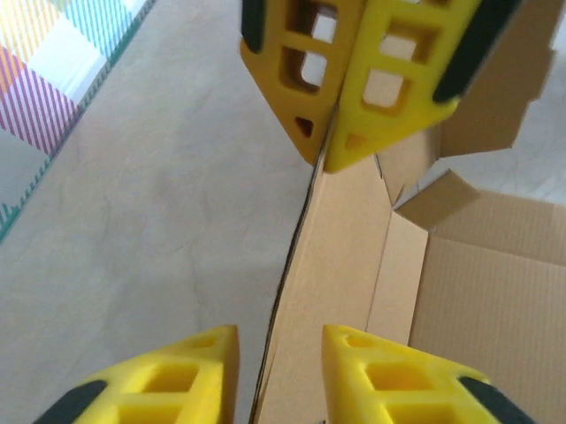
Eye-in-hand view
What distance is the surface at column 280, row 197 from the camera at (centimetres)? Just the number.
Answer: 37
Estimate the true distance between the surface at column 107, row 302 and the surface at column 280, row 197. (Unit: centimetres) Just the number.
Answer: 22
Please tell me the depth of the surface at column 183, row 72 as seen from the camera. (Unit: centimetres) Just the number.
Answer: 48
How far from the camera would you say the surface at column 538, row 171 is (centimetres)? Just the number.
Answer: 31
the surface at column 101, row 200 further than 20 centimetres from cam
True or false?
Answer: True
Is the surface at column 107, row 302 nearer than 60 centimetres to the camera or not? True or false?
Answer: True
